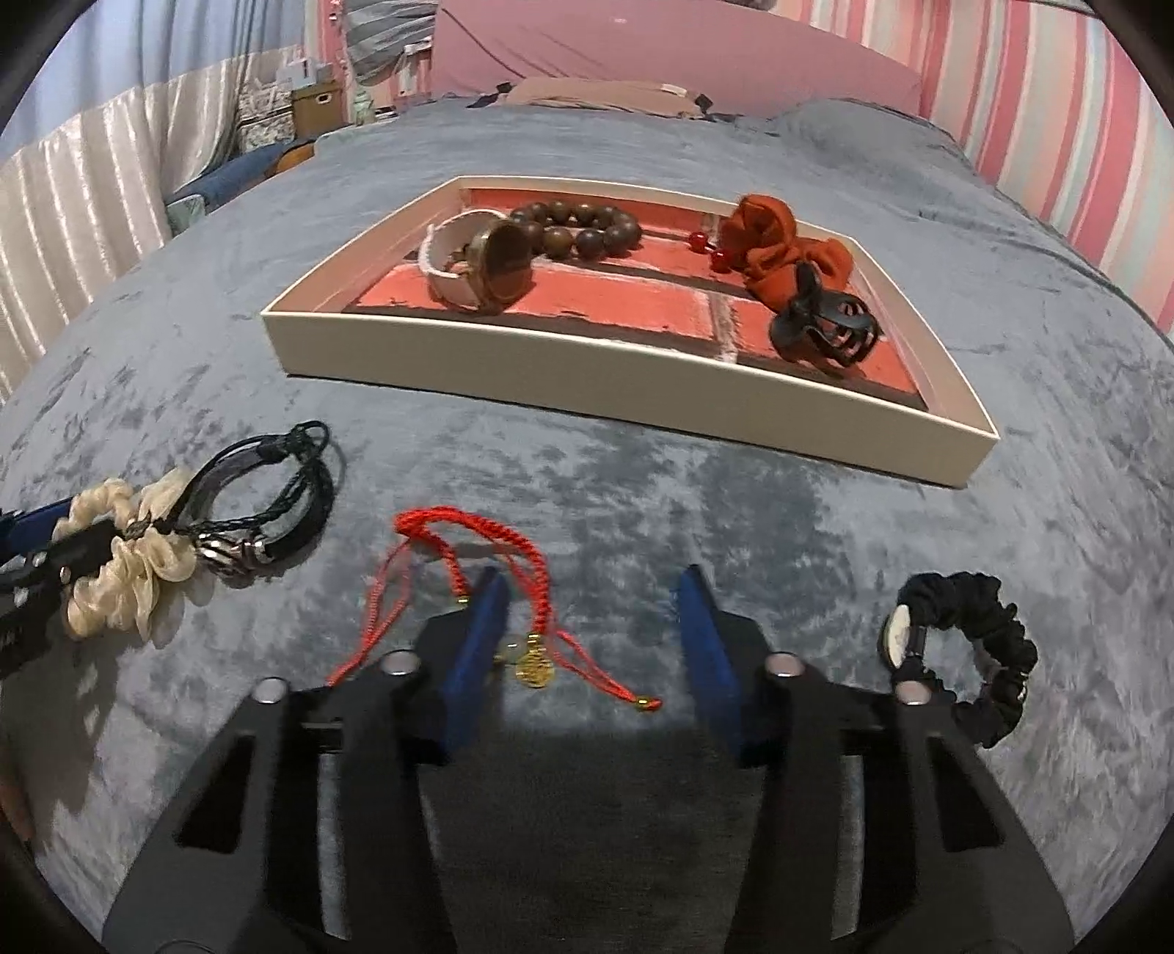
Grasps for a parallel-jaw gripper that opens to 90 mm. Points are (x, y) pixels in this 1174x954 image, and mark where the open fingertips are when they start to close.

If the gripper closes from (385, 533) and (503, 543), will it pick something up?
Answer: No

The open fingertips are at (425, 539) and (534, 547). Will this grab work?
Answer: No

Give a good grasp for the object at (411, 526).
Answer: [[454, 591], [500, 500]]

